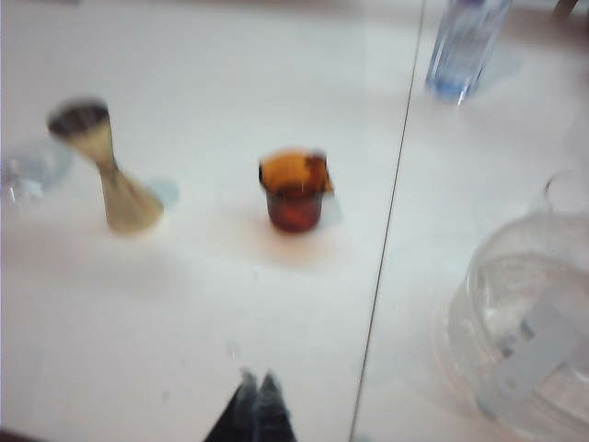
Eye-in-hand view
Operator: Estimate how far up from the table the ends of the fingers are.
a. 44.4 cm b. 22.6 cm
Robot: b
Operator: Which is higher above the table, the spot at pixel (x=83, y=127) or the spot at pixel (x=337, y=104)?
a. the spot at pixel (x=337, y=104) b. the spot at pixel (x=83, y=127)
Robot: b
